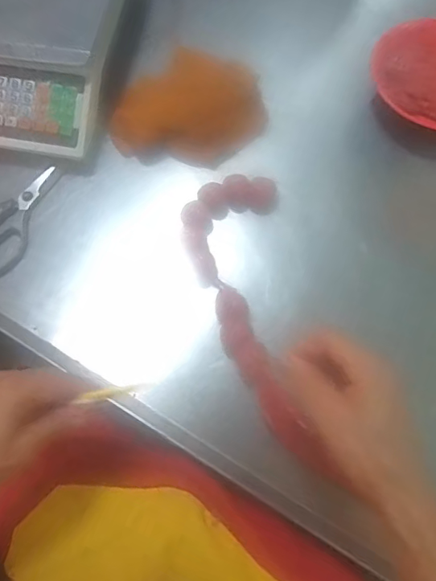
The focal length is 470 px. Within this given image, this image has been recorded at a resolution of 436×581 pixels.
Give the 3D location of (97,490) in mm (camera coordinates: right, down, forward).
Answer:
(-121, 198, 485)

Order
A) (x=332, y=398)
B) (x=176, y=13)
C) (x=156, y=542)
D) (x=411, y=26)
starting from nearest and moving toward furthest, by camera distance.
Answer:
1. (x=332, y=398)
2. (x=156, y=542)
3. (x=411, y=26)
4. (x=176, y=13)

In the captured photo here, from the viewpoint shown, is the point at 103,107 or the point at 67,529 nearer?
the point at 67,529

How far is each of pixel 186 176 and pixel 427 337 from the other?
341 millimetres

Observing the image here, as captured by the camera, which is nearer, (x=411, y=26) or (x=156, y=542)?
(x=156, y=542)

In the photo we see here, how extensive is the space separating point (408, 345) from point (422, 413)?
0.074 meters

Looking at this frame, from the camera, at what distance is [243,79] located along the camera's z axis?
590 mm

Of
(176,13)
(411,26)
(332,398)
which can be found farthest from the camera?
(176,13)

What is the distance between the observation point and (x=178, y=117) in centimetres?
58.3

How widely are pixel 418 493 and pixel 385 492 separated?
0.019 m

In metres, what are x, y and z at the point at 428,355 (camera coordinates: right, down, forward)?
(0.232, 0.070, 0.548)

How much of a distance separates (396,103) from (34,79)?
45.3 centimetres

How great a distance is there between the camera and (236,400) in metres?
0.514

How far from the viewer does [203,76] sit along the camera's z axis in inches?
22.92

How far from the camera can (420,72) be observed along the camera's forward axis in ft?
1.932

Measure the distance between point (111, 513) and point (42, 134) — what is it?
0.428 meters

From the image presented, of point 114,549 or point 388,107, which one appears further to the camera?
point 388,107

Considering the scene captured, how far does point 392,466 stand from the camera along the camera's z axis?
32.1cm

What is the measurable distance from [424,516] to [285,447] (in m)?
0.192

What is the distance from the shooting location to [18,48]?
533 millimetres

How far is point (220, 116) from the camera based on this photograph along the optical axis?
1.934 ft

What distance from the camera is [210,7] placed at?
0.681 metres

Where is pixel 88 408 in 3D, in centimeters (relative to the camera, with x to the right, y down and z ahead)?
(-11.1, 9.9, 40.6)
